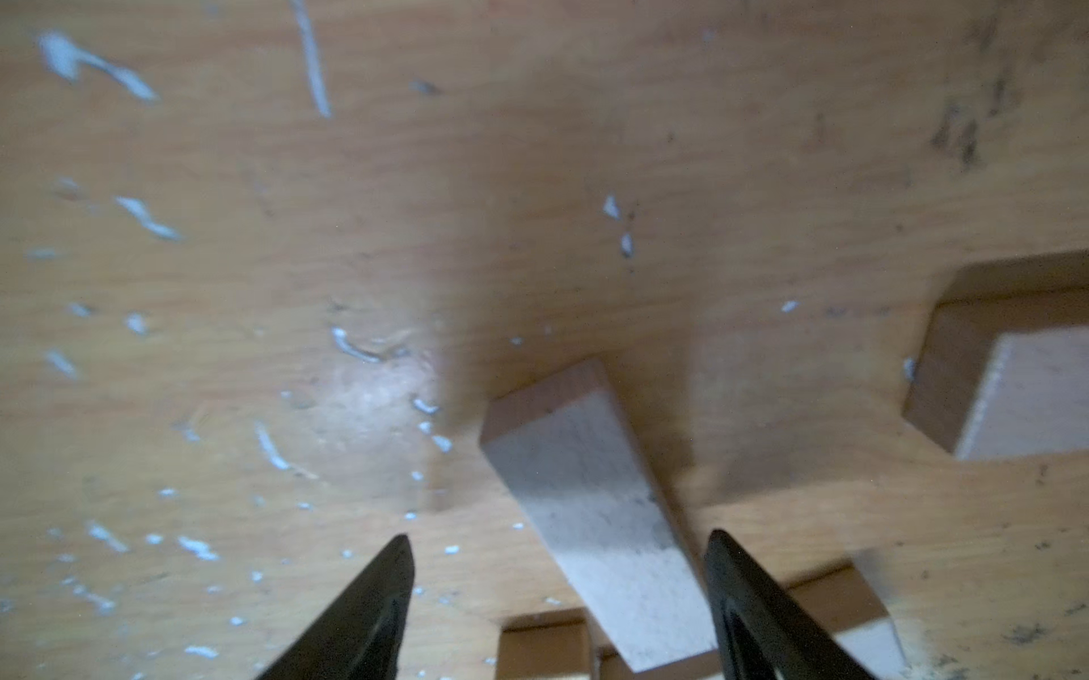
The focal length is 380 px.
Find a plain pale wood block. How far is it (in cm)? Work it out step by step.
Position in the image: (550, 653)
Edge pixels: (498, 651), (592, 651)
Span in pixels = 592 - 498 = 94 px
True span ≈ 3.0 cm
Depth = focal length * true span / span in pixels = 380 * 3.0 / 94 = 12.1 cm
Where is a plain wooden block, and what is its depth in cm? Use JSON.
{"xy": [1000, 390], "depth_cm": 7.6}
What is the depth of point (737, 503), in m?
0.103
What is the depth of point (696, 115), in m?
0.068
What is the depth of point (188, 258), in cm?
7.7
